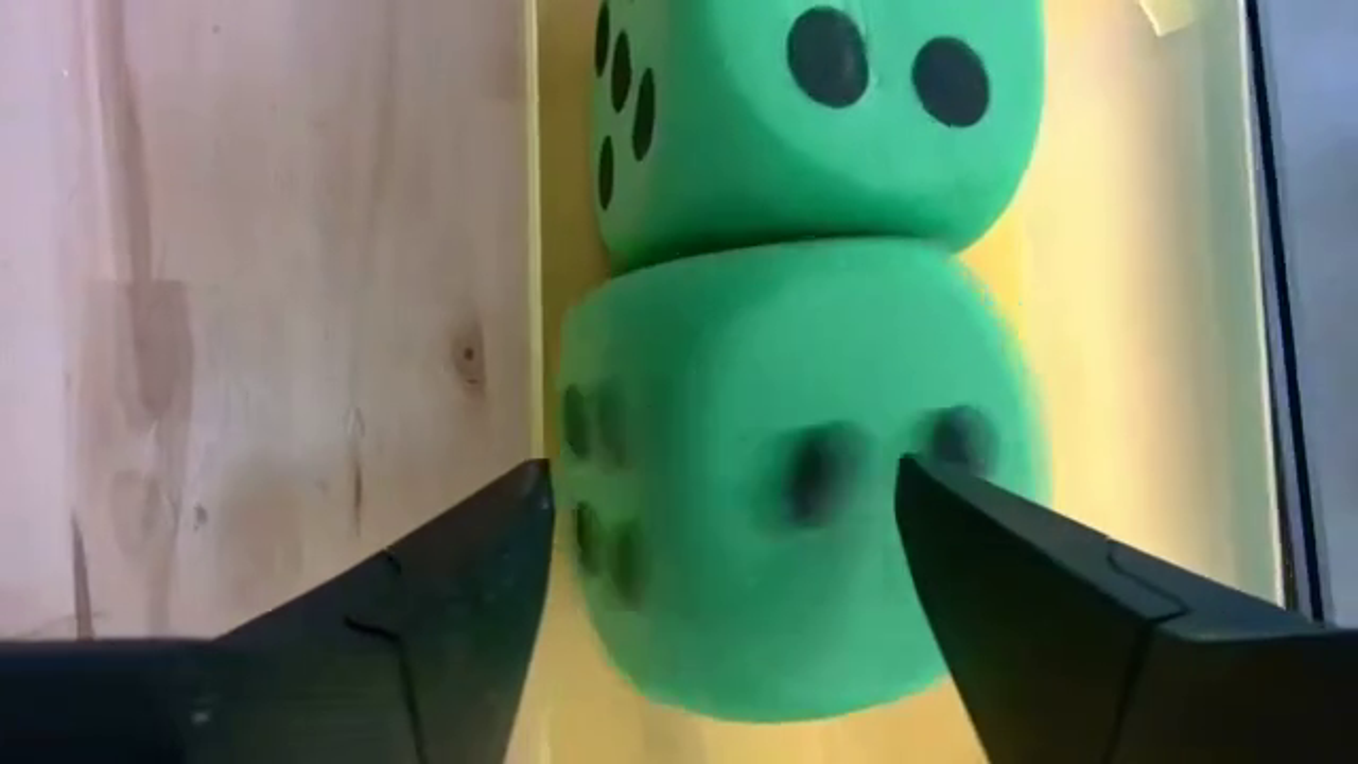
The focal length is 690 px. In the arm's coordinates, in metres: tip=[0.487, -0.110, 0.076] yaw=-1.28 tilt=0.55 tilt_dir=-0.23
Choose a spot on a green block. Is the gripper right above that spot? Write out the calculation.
Green block: pixel (779, 363)
Where the gripper would land: (740, 497)
Offset right in the picture: about 0.004 m
Offset up in the picture: about 0.020 m
Picture right, in the arm's axes = (cos(yaw), sin(yaw)) = (cos(-1.28), sin(-1.28)) = (0.287, -0.958)
Picture up, in the arm's axes = (-sin(yaw), cos(yaw)) = (0.958, 0.287)
Move = offset right * picture right + offset up * picture up = 0.004 * (0.287, -0.958) + 0.020 * (0.958, 0.287) = (0.020, 0.002) m
Goal = tip + move = (0.487, -0.110) + (0.020, 0.002) = (0.507, -0.108) m
Distance to move = sqrt(0.020^2 + 0.002^2) = 0.02010 m
Lined up (within 0.02 m)? 0.02010 >= 0.02, so no
